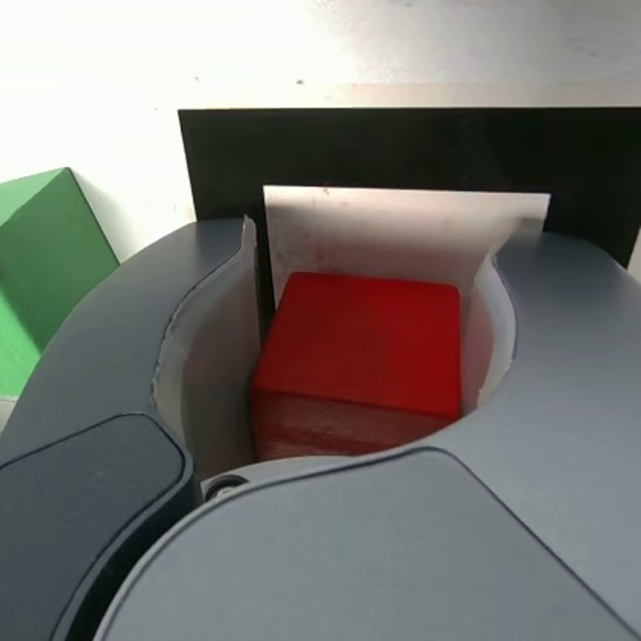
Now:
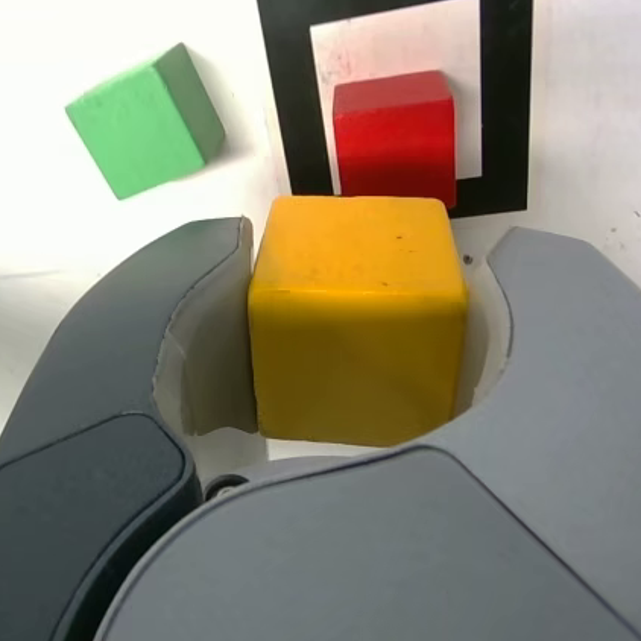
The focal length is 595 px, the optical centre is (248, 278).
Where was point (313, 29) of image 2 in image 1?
[269, 190]
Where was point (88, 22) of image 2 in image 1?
out of view
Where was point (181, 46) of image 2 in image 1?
[67, 172]
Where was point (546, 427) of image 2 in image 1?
on the gripper
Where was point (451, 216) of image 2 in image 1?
hidden
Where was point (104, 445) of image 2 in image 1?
on the gripper
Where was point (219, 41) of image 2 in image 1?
[124, 178]
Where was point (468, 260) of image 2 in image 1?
hidden
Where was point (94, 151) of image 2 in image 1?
out of view
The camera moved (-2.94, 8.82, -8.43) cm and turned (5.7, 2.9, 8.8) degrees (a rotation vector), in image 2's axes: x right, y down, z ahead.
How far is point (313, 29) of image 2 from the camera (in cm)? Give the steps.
Match in image 1: (269, 190)
Lens distortion: small
Corrected for the turn = (269, 190) rotated by (-5.7, -2.9, -8.8) degrees = (230, 250)
Parallax in y = 250 - 29 = 221 px
Pixels from centre = 250 - 278 = -28 px
Depth = (focal length · move down - pixels from centre · move ahead) / parallax = (595 · 8.82 - (-28) · (-8.43)) / 221 = (5247.9 - 236.04) / 221 = 5011.86 / 221 = 22.7 cm
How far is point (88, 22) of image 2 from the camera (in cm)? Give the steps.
Match in image 1: out of view, so can't triangulate
Depth ≈ 23.5 cm
